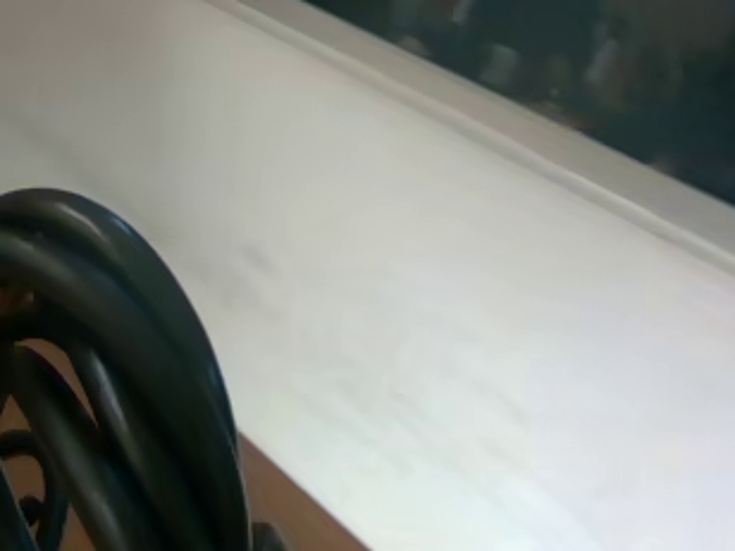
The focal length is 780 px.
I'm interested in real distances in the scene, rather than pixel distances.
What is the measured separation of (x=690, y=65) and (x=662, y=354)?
9.39 inches

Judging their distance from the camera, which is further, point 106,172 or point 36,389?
point 106,172

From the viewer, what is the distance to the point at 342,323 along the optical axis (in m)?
0.691

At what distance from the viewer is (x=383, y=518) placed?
698mm

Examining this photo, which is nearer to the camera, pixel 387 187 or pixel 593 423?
pixel 593 423

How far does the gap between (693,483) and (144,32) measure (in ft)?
2.034

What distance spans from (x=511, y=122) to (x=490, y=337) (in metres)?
0.162

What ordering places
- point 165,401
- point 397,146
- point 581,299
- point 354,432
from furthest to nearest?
point 354,432, point 397,146, point 581,299, point 165,401

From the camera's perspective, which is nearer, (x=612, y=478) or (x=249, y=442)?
(x=612, y=478)

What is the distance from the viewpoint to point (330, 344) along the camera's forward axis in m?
0.700

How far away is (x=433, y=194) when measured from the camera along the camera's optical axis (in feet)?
2.064

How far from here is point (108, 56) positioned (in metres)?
0.798

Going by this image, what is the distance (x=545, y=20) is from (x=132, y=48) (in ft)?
1.304

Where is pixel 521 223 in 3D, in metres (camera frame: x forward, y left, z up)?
(0.597, -0.109, 0.038)

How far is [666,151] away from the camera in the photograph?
2.179 feet

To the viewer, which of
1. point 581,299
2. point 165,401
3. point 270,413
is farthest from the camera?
point 270,413

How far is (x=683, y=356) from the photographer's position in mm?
554

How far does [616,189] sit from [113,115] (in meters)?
0.512

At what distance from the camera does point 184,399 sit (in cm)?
7.6

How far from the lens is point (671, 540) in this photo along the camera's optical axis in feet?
1.882

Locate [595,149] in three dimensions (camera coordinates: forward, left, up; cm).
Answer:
(59.0, -15.8, 9.0)

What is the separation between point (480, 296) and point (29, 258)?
0.554 meters

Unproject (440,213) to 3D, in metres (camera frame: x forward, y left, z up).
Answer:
(0.628, -0.054, 0.048)
